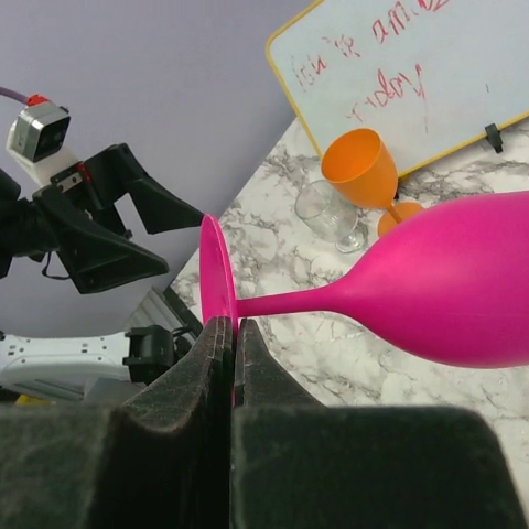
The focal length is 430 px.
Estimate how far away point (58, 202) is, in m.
0.357
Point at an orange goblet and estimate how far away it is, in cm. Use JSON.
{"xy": [364, 151], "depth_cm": 56.9}
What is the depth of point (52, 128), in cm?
37.0
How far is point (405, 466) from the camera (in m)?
0.030
